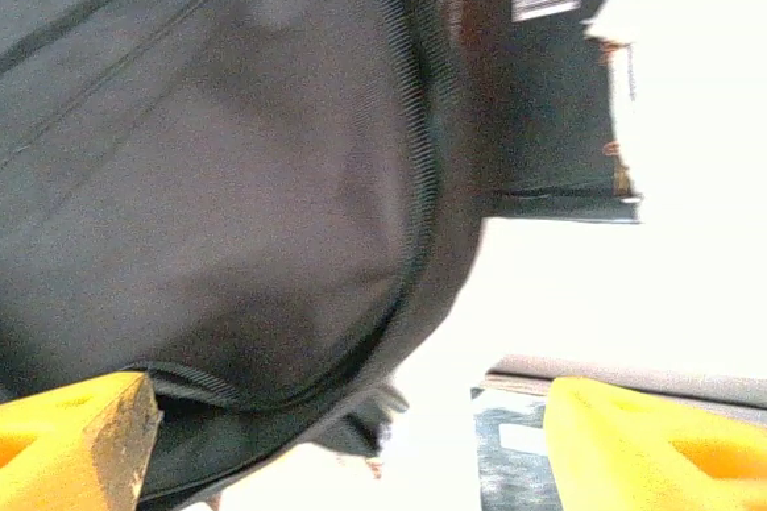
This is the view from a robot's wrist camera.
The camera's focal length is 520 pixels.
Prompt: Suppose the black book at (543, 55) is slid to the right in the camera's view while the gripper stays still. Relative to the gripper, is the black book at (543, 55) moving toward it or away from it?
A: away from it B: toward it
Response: A

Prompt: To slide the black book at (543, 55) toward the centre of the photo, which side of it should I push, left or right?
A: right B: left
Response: A

